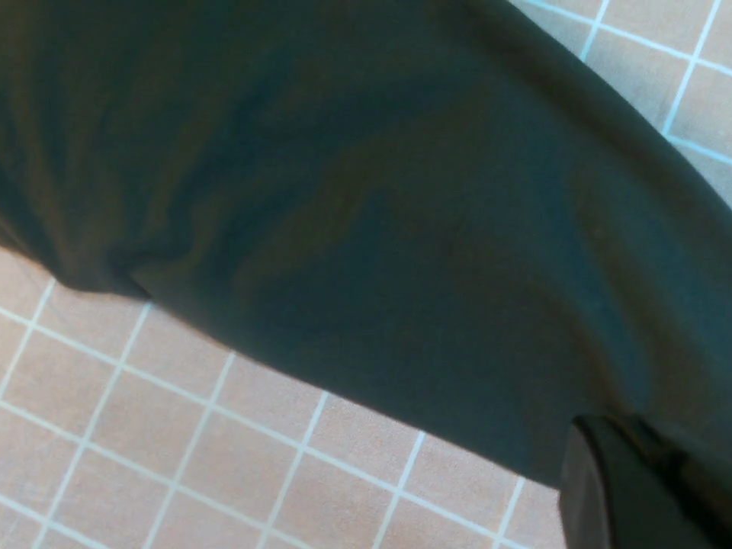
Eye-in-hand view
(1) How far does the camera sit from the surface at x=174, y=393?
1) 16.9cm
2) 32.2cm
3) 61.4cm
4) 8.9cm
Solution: 2
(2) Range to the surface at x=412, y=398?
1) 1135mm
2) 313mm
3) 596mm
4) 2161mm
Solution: 2
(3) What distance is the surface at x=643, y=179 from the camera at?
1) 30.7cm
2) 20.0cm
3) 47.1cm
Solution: 1
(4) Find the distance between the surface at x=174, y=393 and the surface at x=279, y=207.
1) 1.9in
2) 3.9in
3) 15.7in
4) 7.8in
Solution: 2
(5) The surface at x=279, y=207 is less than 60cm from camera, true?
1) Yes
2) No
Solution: 1
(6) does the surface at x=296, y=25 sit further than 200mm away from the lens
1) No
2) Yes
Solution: 2
